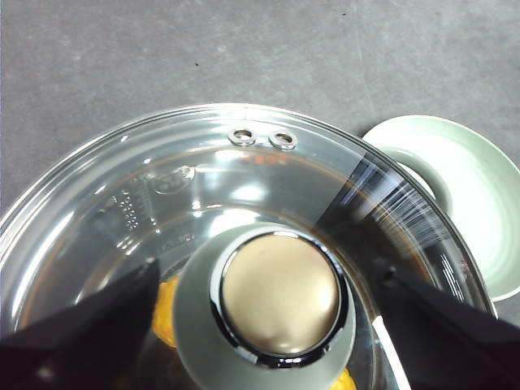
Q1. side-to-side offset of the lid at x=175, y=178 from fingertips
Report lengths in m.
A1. Left by 0.052 m

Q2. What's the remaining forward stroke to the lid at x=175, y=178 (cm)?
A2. 8.8 cm

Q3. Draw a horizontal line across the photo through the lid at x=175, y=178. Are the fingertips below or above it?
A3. Below

